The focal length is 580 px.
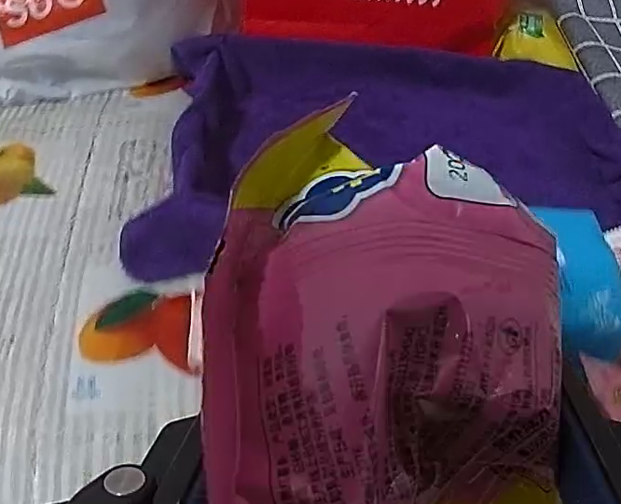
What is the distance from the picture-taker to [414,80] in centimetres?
46.2

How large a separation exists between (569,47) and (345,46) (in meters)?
0.22

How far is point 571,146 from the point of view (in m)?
0.44

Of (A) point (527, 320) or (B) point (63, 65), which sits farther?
(B) point (63, 65)

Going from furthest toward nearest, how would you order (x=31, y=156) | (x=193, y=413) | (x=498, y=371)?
(x=31, y=156), (x=193, y=413), (x=498, y=371)

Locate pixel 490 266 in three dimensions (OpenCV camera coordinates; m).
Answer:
(0.028, 0.002, 0.086)

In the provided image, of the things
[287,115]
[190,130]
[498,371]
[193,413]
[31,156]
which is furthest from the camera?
[287,115]

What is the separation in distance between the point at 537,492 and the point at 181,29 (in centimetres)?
41.8

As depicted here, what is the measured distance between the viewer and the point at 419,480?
0.08 metres

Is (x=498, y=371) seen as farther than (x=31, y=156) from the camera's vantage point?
No

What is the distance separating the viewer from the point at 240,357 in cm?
8.2

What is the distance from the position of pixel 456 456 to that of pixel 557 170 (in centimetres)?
38.2

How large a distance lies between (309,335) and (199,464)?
0.088ft

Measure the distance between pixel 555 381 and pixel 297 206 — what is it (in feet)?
0.17

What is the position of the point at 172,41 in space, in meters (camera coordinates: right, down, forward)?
(-0.112, -0.162, 0.420)

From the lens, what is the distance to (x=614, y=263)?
0.915ft

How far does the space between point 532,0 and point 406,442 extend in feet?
1.89

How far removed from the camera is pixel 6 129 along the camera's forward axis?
0.40 metres

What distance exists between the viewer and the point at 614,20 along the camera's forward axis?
483 mm

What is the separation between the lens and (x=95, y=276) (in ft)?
1.04

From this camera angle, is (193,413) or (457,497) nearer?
(457,497)

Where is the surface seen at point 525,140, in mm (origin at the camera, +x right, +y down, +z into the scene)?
(174, -91, 438)

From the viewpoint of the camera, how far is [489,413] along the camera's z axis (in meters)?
0.08
